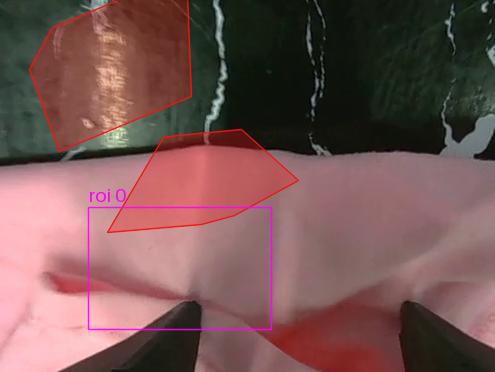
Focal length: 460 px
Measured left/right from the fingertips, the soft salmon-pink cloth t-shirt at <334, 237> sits 1.0 centimeters right.
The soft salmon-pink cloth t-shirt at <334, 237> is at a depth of 12.5 centimeters.
